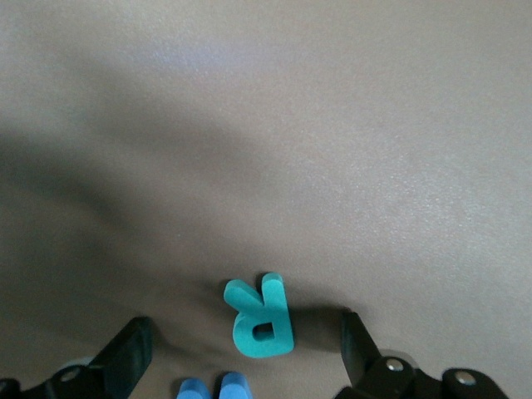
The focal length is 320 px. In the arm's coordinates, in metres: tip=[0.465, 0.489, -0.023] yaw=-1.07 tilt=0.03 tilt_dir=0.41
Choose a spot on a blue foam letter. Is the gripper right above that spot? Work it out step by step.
Blue foam letter: at (267, 311)
Spot straight below the gripper: (246, 317)
Gap right in the picture: about 0.010 m
Gap up in the picture: about 0.015 m
Picture right, in the arm's axes = (cos(yaw), sin(yaw)) = (cos(-1.07), sin(-1.07)) = (0.480, -0.877)
Picture up, in the arm's axes = (-sin(yaw), cos(yaw)) = (0.877, 0.480)
Move = gap right * picture right + gap up * picture up = 0.010 * (0.480, -0.877) + 0.015 * (0.877, 0.480) = (0.018, -0.002) m
Goal = tip + move = (0.465, 0.489) + (0.018, -0.002) = (0.483, 0.487) m
Length of the move = sqrt(0.018^2 + (-0.002)^2) = 0.018 m
Lined up (within 0.02 m)? 0.018 < 0.02, so yes
